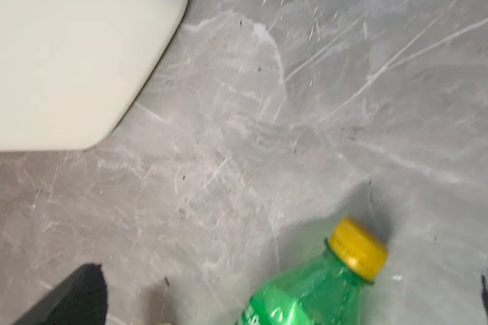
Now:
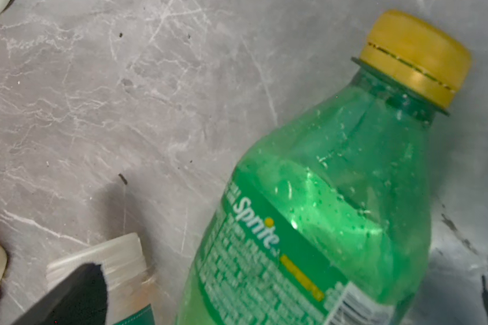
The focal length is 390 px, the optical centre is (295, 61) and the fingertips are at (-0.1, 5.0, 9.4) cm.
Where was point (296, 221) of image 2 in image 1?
out of view
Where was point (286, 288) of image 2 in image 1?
out of view
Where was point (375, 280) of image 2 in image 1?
out of view
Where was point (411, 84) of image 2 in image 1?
[350, 265]
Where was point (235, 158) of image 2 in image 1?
[248, 282]
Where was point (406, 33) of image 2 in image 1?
[351, 236]
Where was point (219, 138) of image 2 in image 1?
[239, 265]
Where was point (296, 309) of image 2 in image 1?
out of view
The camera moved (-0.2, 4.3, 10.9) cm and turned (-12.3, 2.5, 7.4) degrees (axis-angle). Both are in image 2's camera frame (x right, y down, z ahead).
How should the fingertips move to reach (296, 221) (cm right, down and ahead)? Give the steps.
Same point in image 1: out of view, so can't triangulate
Depth by eye ≈ 9.8 cm
Right of the camera ≈ 0.0 cm
Down from the camera ≈ 3.8 cm
From the fingertips = (right, down, depth) − fingertips = (0.0, 3.8, 9.8) − (-0.1, 5.0, 9.4) = (0.1, -1.2, 0.4) cm
Would the fingertips close on that exact spot? maybe
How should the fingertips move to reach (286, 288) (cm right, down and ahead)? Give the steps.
Same point in image 1: out of view, so can't triangulate
Depth by eye ≈ 9.5 cm
Right of the camera ≈ -0.2 cm
Down from the camera ≈ 5.2 cm
From the fingertips = (right, down, depth) − fingertips = (-0.2, 5.2, 9.5) − (-0.1, 5.0, 9.4) = (-0.1, 0.2, 0.1) cm
Would the fingertips close on that exact spot? yes
